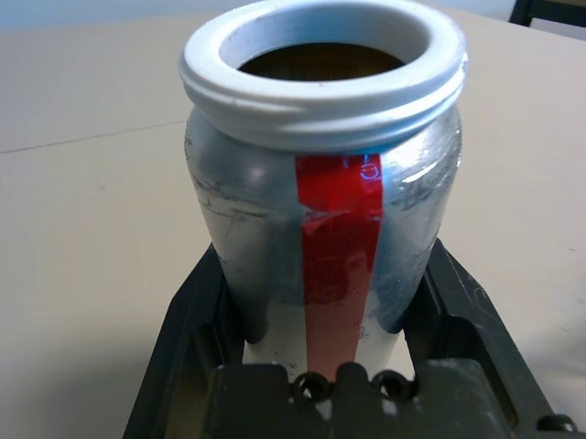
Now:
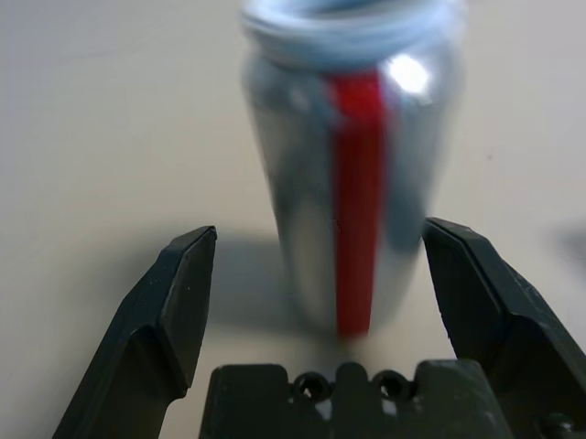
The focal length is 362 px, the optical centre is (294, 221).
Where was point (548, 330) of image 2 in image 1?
on the gripper
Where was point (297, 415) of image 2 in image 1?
on the gripper
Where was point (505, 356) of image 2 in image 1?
on the gripper
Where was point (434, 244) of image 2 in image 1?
on the gripper
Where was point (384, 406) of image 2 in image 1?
on the gripper
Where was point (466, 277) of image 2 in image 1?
on the gripper
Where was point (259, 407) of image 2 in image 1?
on the gripper
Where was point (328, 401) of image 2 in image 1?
on the gripper
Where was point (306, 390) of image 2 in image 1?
on the gripper
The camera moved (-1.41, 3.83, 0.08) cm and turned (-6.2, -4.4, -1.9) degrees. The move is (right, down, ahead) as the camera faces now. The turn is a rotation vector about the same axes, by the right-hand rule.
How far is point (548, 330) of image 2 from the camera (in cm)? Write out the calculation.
Same point in image 1: it moves with the camera, so can't triangulate
Depth by eye ≈ 7.1 cm
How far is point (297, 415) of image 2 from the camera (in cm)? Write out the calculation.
Same point in image 1: it moves with the camera, so can't triangulate
Depth by eye ≈ 5.5 cm
